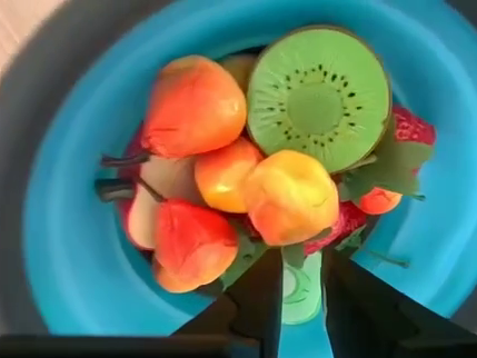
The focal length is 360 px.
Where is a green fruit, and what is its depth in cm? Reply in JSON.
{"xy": [318, 85], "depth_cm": 11.0}
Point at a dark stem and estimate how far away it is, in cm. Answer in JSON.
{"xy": [110, 161], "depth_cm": 12.1}
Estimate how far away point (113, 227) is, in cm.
14.2
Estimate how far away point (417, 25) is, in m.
0.113
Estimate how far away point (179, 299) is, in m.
0.172
